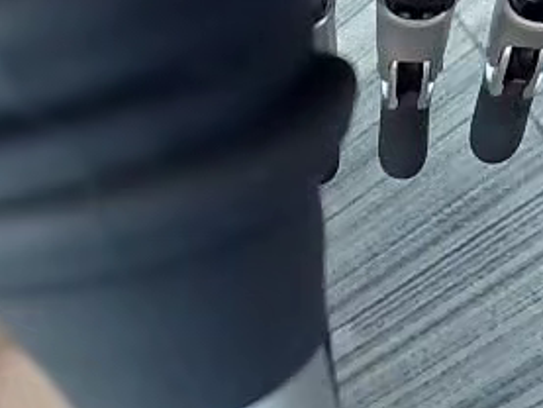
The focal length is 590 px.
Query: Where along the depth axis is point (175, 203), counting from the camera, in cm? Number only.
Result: 4.8
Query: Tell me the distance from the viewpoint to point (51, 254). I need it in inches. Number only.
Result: 1.9
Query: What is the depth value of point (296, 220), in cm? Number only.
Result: 5.7
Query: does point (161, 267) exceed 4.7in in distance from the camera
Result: no
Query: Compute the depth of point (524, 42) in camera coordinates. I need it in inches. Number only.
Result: 5.7
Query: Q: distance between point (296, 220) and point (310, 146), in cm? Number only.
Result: 0.7
